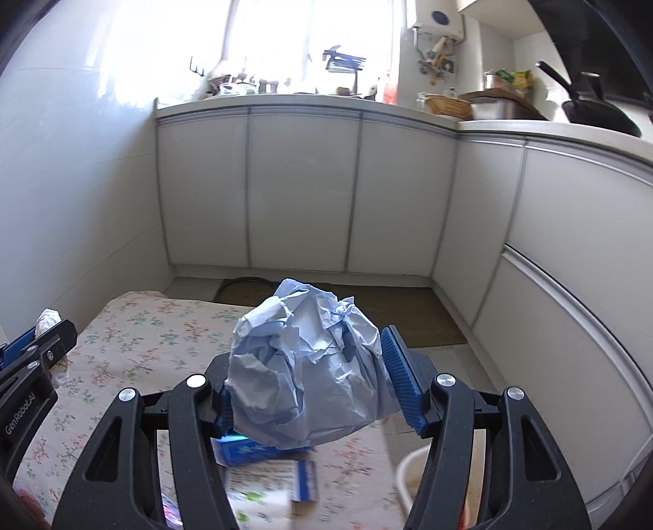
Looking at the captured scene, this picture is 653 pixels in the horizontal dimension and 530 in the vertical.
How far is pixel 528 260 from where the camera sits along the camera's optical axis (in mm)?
485

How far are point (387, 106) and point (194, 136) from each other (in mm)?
708

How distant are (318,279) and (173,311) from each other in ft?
2.27

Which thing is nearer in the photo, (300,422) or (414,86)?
(300,422)

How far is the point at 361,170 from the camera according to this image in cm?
85.2

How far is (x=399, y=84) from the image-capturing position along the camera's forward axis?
1.11 m

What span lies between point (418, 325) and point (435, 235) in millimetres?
380

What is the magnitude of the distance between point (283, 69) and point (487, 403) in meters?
1.65

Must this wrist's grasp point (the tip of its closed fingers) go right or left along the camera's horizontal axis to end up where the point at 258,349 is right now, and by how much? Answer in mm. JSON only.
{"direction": "left", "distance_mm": 23}

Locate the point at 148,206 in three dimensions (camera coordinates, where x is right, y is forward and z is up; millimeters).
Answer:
(-674, 786, 248)

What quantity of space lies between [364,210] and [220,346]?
72.2cm

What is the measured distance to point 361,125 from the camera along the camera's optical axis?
77.4 centimetres

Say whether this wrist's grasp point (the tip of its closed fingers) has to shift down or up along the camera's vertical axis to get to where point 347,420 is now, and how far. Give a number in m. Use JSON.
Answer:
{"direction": "down", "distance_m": 0.018}

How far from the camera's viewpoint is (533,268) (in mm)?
461

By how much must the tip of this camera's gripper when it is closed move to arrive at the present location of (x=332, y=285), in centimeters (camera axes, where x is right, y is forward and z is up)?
(4.6, 95.6, -3.2)

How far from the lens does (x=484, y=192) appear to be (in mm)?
669

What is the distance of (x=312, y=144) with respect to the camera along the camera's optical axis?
803 millimetres

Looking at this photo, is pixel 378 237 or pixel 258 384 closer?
pixel 258 384

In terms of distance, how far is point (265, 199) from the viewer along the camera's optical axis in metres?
0.89

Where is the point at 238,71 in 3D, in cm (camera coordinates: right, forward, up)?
(-50.3, 110.0, 120.0)

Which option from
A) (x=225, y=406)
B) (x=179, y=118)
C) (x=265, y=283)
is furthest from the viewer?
(x=265, y=283)

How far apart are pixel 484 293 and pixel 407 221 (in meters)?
0.42

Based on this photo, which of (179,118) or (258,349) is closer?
(258,349)

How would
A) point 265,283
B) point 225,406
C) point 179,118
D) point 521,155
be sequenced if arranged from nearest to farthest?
1. point 225,406
2. point 521,155
3. point 179,118
4. point 265,283

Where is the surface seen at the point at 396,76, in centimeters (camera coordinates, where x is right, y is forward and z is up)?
(43.2, 108.9, 112.2)

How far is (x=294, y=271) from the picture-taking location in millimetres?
1049

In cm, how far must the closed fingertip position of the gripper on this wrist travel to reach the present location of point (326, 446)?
22.6
